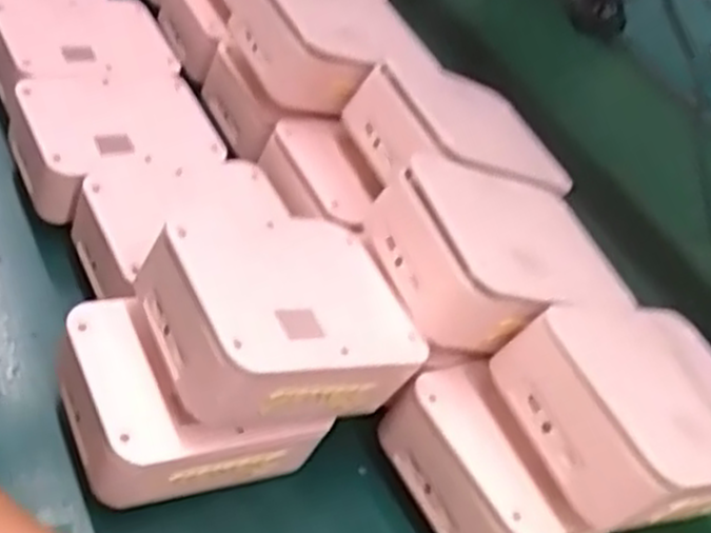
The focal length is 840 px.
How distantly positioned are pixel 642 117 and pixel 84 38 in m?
0.677

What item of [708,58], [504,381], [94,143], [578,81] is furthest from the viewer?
[578,81]

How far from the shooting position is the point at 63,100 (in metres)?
0.535

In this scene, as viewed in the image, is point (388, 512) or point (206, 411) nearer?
point (206, 411)

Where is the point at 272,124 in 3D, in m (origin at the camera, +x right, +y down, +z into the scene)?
(-0.057, -0.095, 0.569)

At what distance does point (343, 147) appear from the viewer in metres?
0.588

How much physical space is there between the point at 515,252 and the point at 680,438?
0.378 ft

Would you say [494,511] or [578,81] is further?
[578,81]

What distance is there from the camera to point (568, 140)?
1142mm

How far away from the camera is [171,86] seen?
0.591 meters

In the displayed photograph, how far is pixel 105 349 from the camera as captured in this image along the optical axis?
42.3cm

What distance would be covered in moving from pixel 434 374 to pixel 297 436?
8.2 cm

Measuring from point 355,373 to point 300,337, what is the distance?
0.109ft

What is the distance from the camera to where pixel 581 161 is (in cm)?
113.4

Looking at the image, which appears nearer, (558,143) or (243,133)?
(243,133)

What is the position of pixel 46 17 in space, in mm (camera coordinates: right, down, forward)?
(-228, -187, 596)

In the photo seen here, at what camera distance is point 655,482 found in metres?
0.404

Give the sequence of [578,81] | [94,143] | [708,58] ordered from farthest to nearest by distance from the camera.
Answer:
[578,81] > [708,58] > [94,143]

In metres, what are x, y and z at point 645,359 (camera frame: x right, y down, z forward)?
(0.137, 0.046, 0.464)

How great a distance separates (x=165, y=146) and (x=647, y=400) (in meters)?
0.308

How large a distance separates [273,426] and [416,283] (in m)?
0.108

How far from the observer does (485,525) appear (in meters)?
0.424

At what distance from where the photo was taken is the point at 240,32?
1.912 feet
